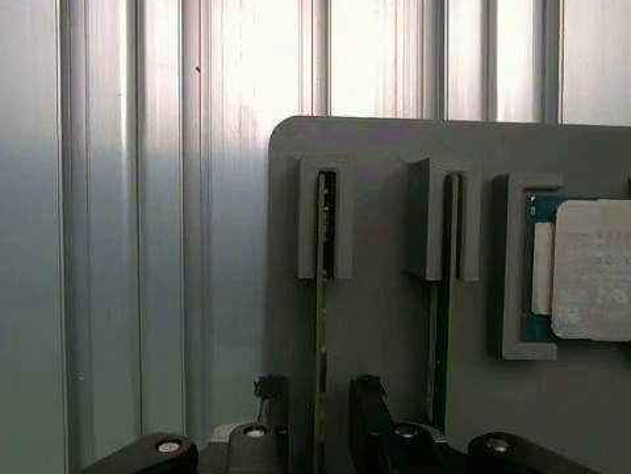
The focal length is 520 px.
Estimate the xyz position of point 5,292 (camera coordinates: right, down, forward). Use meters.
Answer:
(-0.103, 0.019, 0.166)

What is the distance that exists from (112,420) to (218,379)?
3.9 centimetres

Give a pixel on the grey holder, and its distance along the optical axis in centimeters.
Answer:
(380,171), 16.8 centimeters

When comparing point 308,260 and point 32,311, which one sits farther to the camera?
point 32,311

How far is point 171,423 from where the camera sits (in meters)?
0.17

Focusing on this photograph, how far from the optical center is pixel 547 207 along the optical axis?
0.527ft

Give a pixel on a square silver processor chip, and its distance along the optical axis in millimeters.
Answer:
(611, 269), 161 millimeters

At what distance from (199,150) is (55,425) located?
104 mm

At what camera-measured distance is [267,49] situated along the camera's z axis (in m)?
0.17

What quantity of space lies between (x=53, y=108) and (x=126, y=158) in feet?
0.10

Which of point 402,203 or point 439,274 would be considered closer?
point 439,274

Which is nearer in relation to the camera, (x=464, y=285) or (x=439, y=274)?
(x=439, y=274)

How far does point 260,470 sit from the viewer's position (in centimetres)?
9.0

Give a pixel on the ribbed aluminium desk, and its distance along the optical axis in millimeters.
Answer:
[45,198], 166 millimeters

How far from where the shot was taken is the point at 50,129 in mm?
165

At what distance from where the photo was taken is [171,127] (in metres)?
0.17

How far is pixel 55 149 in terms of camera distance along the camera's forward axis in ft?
0.54

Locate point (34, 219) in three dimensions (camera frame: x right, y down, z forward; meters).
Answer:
(-0.093, -0.006, 0.166)

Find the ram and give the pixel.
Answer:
(321, 290)

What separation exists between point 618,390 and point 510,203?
7.6cm

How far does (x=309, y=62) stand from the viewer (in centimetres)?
17.4
